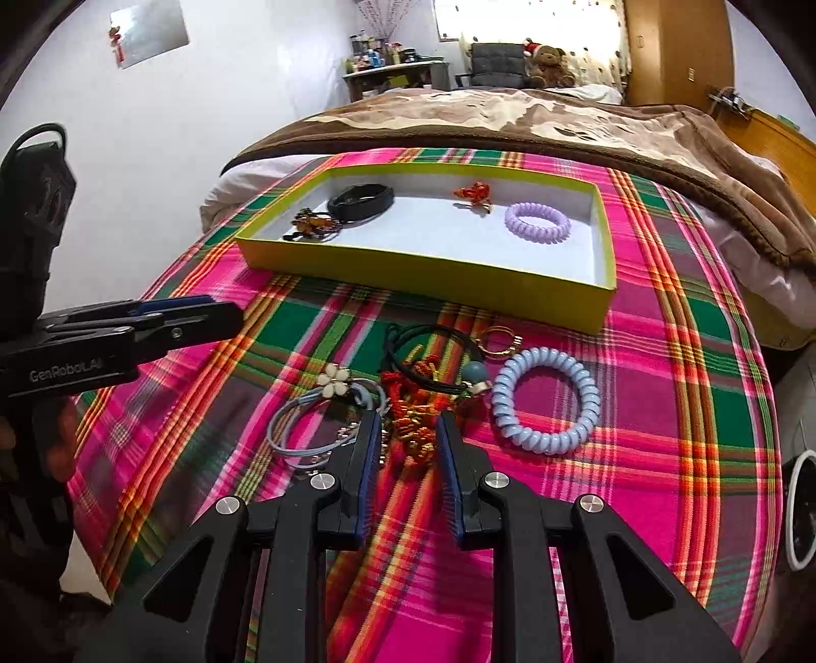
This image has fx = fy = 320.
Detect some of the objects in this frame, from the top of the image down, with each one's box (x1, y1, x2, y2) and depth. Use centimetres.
1. yellow green box: [237, 162, 617, 334]; 22.8 cm
2. red hair clip: [453, 182, 492, 212]; 23.9 cm
3. black hair tie: [327, 184, 395, 223]; 25.4 cm
4. purple spiral hair tie: [505, 202, 571, 243]; 20.6 cm
5. brown hair clip: [283, 208, 342, 241]; 24.4 cm
6. black hair tie: [384, 324, 491, 395]; 13.8 cm

